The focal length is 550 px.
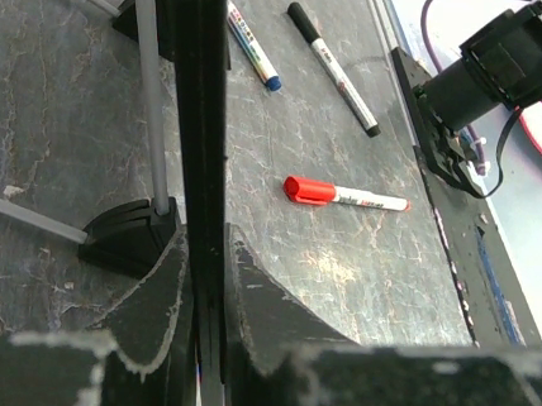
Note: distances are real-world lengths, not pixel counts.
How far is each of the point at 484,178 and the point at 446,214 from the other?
6.49 inches

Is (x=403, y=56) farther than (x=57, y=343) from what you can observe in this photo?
Yes

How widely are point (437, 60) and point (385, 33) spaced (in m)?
0.114

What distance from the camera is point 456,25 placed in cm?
90.4

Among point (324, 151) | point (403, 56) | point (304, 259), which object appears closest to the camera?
point (304, 259)

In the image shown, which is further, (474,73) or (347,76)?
(474,73)

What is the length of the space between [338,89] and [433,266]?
0.549 feet

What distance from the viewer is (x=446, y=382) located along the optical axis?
3.2cm

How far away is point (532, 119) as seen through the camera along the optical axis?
101.2cm

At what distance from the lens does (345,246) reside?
35.1 cm

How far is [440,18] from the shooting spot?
884 millimetres

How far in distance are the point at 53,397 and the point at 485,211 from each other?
598 mm

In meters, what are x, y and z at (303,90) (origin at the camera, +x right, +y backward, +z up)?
(0.024, -0.429, 0.089)

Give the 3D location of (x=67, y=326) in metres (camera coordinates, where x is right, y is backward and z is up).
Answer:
(-0.072, -0.190, -0.044)

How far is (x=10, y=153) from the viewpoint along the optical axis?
207mm

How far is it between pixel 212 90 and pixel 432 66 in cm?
74.0

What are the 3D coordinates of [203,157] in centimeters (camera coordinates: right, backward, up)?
(-0.9, -7.2, 0.6)

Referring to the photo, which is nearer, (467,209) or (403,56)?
(467,209)

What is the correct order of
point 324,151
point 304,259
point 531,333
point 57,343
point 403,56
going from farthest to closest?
point 403,56 > point 531,333 > point 324,151 > point 304,259 > point 57,343

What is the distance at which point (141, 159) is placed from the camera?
0.850ft

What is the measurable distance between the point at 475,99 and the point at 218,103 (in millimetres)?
548

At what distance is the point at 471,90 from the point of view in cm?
56.3

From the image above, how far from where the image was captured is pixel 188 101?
0.216 ft
